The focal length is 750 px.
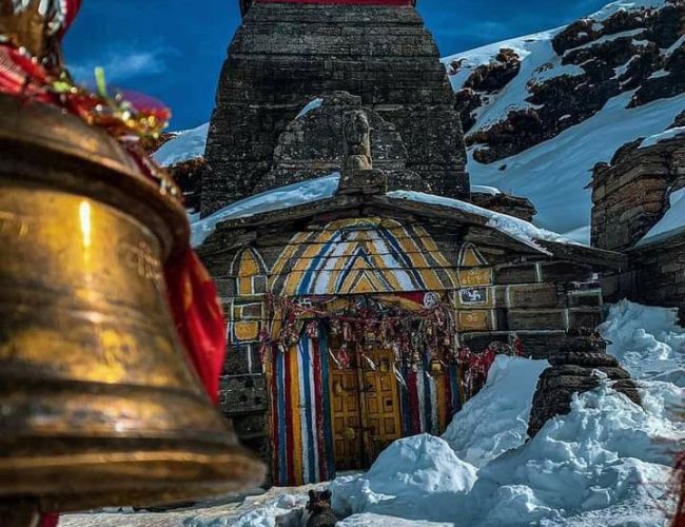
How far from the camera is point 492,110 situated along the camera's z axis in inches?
2007

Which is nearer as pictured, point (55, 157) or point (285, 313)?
point (55, 157)

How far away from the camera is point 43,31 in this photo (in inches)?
63.1

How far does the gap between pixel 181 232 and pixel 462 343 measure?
415 inches

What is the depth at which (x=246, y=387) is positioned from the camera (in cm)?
1131

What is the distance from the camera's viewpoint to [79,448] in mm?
979

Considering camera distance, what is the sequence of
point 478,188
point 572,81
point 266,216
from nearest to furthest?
1. point 266,216
2. point 478,188
3. point 572,81

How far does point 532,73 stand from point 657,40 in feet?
29.6

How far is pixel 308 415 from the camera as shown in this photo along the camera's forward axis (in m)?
11.6

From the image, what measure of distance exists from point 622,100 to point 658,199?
30212mm

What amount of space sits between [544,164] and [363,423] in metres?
31.8

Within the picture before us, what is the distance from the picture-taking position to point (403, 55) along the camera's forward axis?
19359 mm

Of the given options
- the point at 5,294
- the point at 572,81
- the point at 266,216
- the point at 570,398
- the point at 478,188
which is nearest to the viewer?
the point at 5,294

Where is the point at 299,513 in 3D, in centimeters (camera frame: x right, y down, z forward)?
(-48, 279, 831)

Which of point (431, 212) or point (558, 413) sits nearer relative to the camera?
point (558, 413)

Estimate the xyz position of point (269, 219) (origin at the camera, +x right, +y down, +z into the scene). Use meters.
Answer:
(-1.13, -0.67, 11.49)

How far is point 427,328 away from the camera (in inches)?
462

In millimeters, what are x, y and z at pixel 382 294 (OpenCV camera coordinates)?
(626, 492, 11820)

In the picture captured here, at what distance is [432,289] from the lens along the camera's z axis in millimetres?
11820

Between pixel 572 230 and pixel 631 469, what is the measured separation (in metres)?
23.8

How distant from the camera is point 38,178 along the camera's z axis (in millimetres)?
1167

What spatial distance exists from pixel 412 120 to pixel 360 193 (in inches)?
290

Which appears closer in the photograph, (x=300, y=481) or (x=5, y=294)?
(x=5, y=294)
